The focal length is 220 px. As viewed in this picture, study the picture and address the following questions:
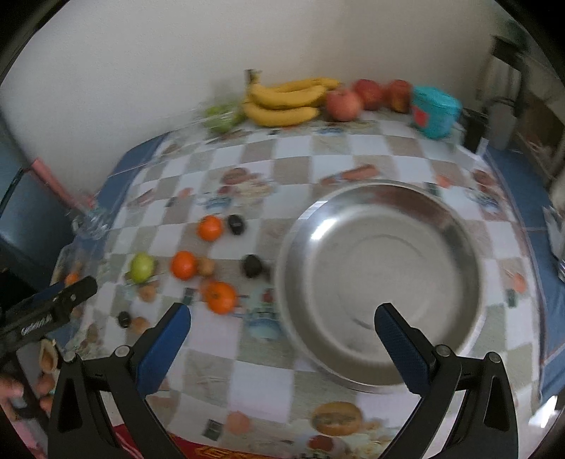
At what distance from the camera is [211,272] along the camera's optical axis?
0.862 feet

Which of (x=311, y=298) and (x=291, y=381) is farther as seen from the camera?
(x=311, y=298)

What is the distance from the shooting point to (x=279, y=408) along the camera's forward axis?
0.574 ft

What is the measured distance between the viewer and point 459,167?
0.26m

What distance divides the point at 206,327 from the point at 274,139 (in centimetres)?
34.3

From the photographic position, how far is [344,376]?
15.5cm

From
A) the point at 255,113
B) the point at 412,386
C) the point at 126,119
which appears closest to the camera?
the point at 412,386

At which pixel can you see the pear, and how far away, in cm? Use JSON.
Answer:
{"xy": [142, 266], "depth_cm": 27.5}

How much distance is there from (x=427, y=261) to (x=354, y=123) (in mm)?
300

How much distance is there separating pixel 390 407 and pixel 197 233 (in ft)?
1.12

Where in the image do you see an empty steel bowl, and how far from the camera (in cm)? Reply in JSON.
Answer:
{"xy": [381, 282], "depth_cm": 21.9}

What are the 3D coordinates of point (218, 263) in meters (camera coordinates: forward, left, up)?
(0.281, 0.084, -0.027)

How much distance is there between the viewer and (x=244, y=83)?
0.45m

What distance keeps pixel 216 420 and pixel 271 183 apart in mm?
337

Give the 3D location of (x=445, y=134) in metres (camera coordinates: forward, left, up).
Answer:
(0.295, -0.323, 0.214)

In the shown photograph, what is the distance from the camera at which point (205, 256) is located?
29.1cm

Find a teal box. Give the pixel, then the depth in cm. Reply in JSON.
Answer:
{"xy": [436, 111], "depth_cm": 25.3}

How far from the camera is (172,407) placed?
18.9 centimetres

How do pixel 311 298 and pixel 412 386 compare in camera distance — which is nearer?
pixel 412 386

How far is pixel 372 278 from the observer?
22.4 centimetres
